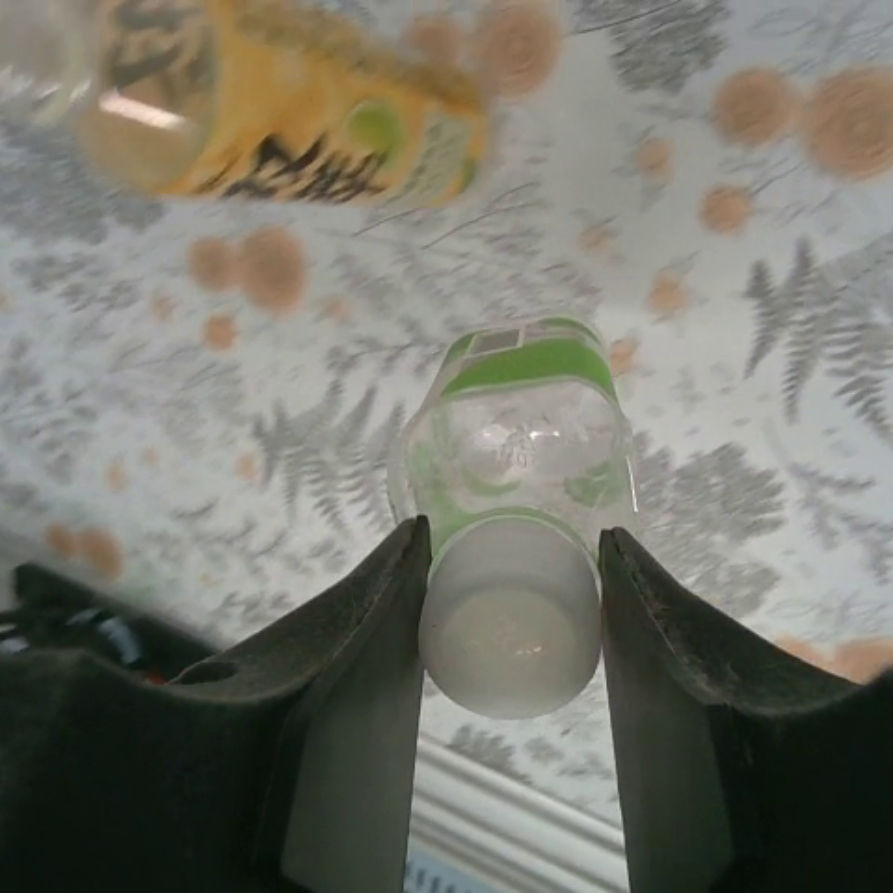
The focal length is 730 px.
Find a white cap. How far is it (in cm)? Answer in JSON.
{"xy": [510, 613], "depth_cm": 12.6}
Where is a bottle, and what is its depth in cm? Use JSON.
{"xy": [514, 451], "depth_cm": 16.3}
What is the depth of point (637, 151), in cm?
31.0
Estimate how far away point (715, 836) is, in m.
0.06
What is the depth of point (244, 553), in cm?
46.3
